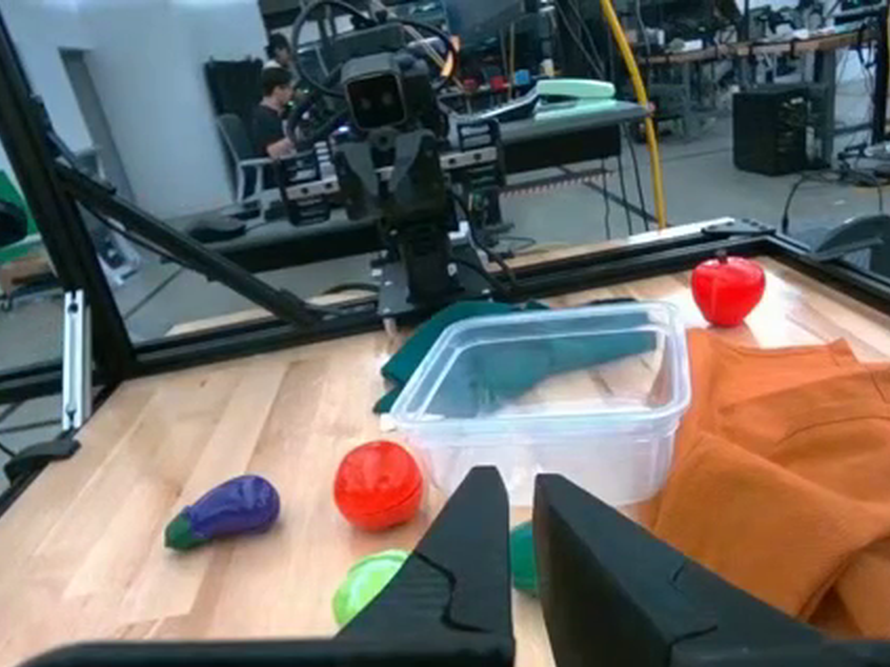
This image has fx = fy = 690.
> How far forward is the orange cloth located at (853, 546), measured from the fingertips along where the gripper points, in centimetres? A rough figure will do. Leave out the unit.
13
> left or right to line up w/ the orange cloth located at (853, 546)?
right
